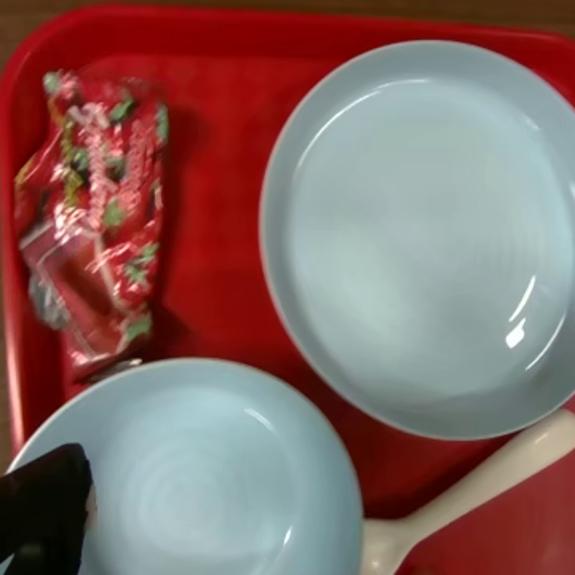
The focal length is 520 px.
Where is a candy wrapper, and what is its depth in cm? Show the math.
Position in the image: (88, 178)
Opposite edges: (77, 377), (96, 79)
Size in pixels = sqrt((96 - 77)^2 + (377 - 79)^2) = 299 px
Real size ≈ 11.7 cm
Distance = focal length * real size / size in pixels = 520 * 11.7 / 299 = 20.3 cm
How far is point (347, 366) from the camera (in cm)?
23.3
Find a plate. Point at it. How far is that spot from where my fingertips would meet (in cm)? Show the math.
Where the fingertips would meet: pixel (342, 472), depth ≈ 9.5 cm
Plate: pixel (444, 224), depth ≈ 25.6 cm
Forward = object depth - fingertip depth = 25.6 - 9.5 = 16.1 cm
Right of the fingertips ≈ 4.9 cm
Down from the fingertips ≈ -6.6 cm
Distance = sqrt(forward^2 + right^2 + down^2) = sqrt(16.1^2 + 4.9^2 + (-6.6)^2) = 18.1 cm
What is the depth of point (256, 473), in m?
0.217
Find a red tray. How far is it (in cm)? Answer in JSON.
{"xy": [238, 63], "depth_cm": 23.7}
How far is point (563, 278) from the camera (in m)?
0.269
